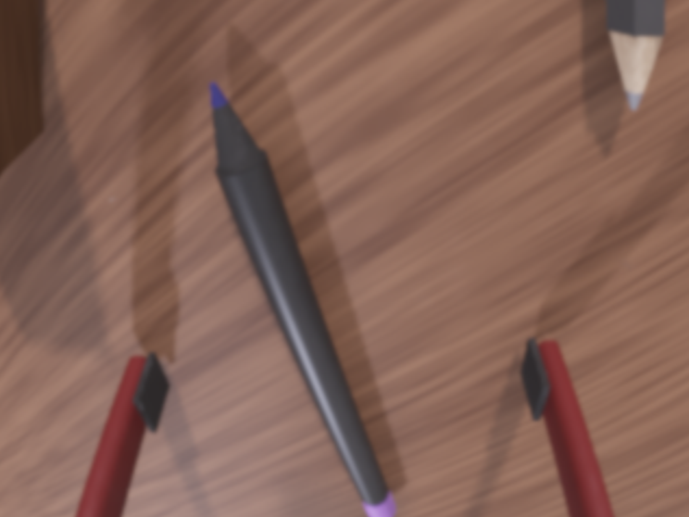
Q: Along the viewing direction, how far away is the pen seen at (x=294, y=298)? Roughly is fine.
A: Looks like 10 cm.
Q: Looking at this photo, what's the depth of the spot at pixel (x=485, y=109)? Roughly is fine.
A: About 9 cm.
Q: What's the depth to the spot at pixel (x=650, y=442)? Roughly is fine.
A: I'd estimate 15 cm.
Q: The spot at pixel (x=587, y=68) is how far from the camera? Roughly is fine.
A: Maybe 8 cm.
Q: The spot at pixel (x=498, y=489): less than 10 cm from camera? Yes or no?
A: No.
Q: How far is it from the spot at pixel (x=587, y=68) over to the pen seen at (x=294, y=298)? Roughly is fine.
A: Close to 7 cm.
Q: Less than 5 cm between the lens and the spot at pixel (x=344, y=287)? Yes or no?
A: No.
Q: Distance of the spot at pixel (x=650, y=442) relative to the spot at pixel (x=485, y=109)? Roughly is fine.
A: Somewhere around 14 cm.
